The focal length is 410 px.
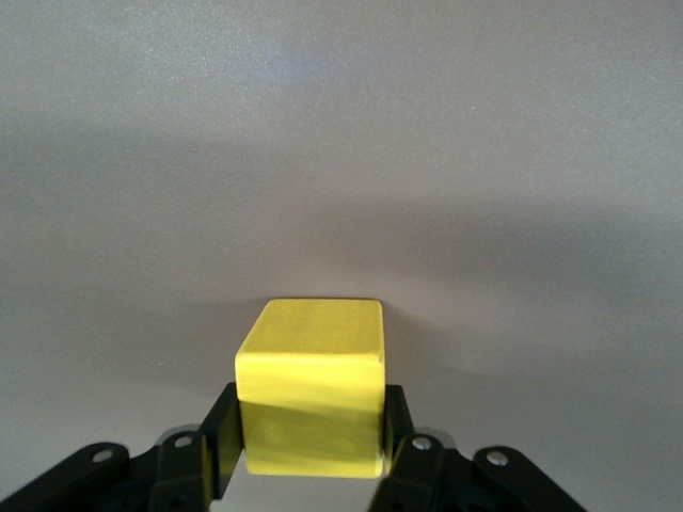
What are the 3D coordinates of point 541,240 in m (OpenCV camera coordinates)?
(0.079, -0.007, 0.165)

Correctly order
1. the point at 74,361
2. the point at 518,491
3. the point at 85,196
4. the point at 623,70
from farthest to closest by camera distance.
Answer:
the point at 74,361, the point at 85,196, the point at 623,70, the point at 518,491

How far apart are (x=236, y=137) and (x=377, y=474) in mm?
136

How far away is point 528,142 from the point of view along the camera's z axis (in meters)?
0.16

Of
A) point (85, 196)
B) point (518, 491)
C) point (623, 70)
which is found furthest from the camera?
point (85, 196)

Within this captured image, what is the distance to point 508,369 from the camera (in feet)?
0.60

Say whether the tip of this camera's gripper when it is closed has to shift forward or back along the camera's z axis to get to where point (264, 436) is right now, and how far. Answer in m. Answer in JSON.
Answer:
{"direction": "back", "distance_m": 0.024}

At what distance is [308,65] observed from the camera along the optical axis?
0.506 ft

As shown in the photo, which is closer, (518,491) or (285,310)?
(518,491)

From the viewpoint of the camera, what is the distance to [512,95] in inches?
5.97

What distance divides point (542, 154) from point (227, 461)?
6.13 inches

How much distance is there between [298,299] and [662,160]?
152 mm

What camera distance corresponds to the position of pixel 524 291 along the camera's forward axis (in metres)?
0.17

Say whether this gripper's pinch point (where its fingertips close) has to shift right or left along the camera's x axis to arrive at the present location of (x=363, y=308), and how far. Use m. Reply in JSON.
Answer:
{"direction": "right", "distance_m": 0.019}

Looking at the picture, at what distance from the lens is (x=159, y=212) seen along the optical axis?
175 mm

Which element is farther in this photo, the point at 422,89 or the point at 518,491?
the point at 422,89

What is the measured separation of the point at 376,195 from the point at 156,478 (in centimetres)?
11.9

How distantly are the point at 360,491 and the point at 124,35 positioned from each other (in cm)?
22.8

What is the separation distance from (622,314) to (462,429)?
8.6 cm

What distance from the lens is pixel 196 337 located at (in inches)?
7.48

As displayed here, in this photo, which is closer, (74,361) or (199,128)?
(199,128)

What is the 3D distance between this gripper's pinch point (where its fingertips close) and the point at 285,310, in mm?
41

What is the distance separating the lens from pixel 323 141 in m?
0.16

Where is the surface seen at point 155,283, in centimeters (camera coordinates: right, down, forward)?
(-8.5, 1.1, 18.4)

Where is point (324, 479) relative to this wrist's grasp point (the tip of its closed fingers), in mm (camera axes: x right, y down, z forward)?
(1, 52, 42)

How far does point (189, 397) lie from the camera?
0.654ft

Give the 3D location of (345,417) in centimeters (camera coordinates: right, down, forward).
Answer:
(0.0, 5.3, 13.6)
